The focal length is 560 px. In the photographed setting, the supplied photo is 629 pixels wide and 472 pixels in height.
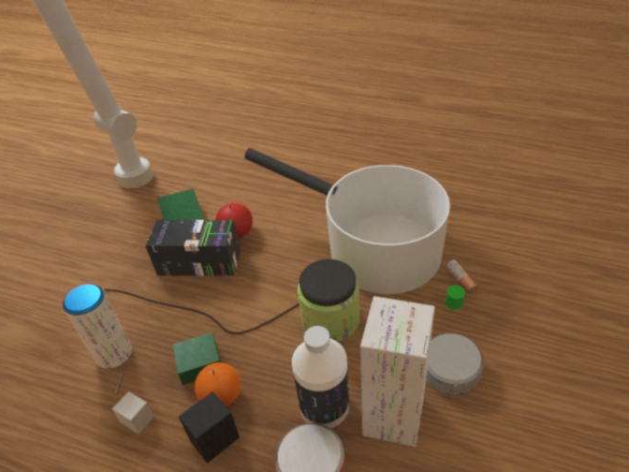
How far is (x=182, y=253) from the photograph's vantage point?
0.927 meters

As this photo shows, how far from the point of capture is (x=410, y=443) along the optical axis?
0.711m

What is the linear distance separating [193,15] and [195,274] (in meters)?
1.137

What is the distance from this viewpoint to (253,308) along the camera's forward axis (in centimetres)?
90.3

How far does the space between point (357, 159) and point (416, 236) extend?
26.5 centimetres

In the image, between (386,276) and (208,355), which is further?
(386,276)

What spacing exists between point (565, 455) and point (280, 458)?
36.2 cm

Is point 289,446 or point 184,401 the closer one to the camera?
point 289,446

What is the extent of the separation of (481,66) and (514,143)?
361mm

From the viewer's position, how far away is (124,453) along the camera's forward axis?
743mm

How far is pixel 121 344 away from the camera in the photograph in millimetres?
823

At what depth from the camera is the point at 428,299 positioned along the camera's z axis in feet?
2.916

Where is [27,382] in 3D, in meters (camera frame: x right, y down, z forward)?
(-0.413, 0.212, 0.836)

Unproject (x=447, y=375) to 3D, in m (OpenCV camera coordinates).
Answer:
(0.182, 0.190, 0.746)

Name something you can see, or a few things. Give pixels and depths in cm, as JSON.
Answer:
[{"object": "block", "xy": [210, 426], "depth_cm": 68.8}, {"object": "box", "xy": [394, 369], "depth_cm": 60.5}, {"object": "cylinder", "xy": [455, 297], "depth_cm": 85.1}]

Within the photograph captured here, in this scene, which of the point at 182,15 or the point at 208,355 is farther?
the point at 182,15

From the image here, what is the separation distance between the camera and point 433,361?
0.764 m

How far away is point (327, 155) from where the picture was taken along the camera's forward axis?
46.99 inches
